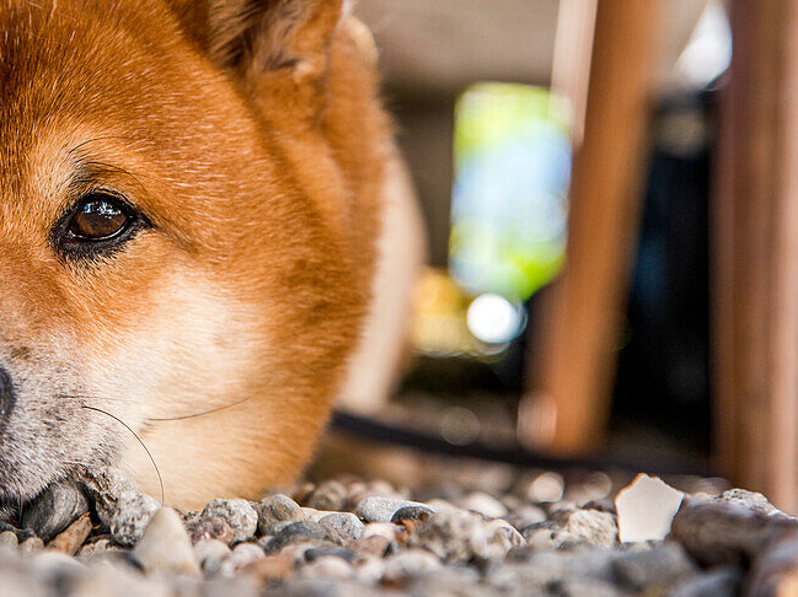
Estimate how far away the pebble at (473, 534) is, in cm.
48.7
